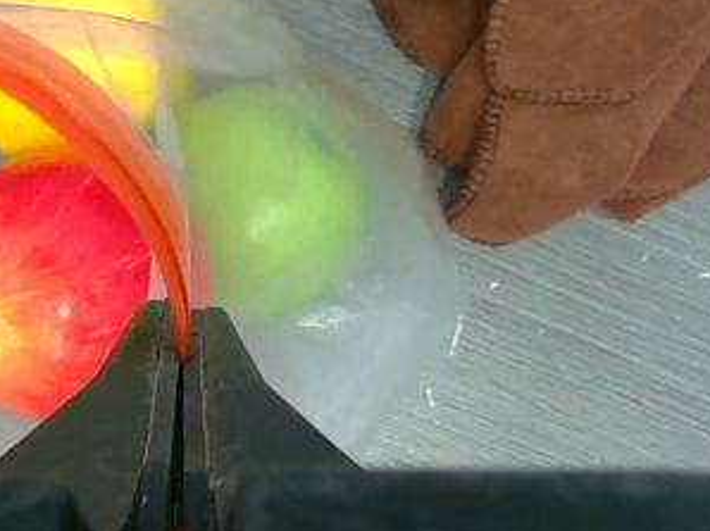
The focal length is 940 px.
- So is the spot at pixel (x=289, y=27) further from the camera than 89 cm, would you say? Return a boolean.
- false
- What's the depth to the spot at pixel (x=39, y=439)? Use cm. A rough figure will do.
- Somewhere near 9 cm.
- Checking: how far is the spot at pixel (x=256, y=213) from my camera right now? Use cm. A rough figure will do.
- About 31 cm.
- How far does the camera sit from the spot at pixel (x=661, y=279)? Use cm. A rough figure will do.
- It's about 40 cm away.
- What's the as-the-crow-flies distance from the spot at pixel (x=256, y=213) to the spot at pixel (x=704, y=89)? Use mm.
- ~171 mm
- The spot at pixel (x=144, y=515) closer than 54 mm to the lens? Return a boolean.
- false
